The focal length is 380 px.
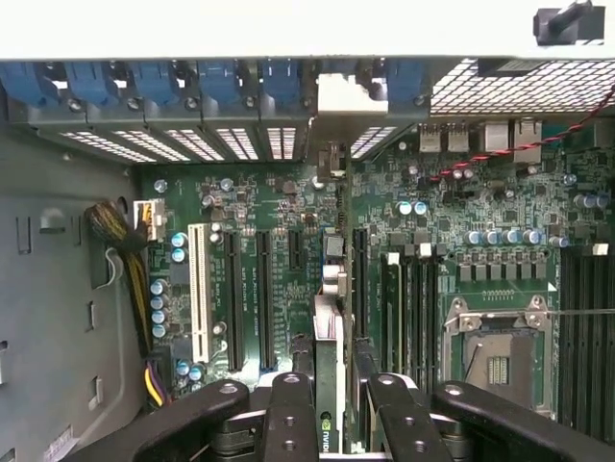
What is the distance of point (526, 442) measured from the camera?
0.267ft

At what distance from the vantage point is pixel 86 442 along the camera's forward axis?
0.581 feet

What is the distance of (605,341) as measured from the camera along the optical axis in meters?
0.26

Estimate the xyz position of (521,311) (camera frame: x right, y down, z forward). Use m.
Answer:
(0.144, 0.051, 0.252)

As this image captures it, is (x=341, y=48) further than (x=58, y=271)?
No

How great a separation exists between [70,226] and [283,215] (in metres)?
0.12

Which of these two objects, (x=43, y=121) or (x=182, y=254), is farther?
(x=182, y=254)

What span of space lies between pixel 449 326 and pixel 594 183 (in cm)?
13.9

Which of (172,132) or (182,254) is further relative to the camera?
(182,254)

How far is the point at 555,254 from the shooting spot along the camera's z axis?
254 mm

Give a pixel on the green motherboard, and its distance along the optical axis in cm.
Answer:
(480,201), 24.9 cm

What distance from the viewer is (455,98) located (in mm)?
179

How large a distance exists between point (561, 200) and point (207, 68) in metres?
0.25

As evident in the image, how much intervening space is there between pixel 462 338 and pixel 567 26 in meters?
0.20

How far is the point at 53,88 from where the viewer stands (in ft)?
0.41

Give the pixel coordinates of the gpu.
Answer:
[331,322]

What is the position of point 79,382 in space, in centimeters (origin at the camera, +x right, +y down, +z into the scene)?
(-10.5, 6.8, 17.3)

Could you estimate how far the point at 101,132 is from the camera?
14.4 centimetres

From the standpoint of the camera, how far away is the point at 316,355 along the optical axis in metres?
0.14

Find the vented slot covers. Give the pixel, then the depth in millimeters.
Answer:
(163, 144), 175 millimeters
